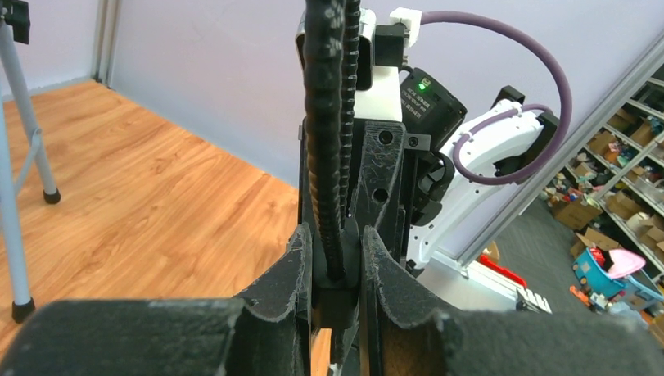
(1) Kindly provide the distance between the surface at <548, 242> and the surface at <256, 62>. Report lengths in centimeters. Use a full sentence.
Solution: The distance separating the surface at <548, 242> and the surface at <256, 62> is roughly 390.8 cm.
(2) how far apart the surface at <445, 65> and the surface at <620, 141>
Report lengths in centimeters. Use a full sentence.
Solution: The surface at <620, 141> lies at a distance from the surface at <445, 65> of about 517.8 cm.
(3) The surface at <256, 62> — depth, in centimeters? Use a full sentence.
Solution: From where the picture was taken, the surface at <256, 62> is about 79.6 cm away.
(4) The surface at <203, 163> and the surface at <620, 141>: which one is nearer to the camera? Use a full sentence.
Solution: Looking at the surface at <203, 163> and the surface at <620, 141>, the camera sits closer to the surface at <203, 163>.
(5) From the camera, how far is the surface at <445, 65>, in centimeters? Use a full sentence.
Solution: Measured from the camera, the surface at <445, 65> is 71.0 cm away.
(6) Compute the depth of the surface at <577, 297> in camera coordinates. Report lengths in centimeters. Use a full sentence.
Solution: The surface at <577, 297> appears at a camera distance of 296.2 cm.
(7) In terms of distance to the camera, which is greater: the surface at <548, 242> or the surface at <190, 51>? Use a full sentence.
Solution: Of the surface at <548, 242> and the surface at <190, 51>, the one with the larger depth is the surface at <548, 242>.
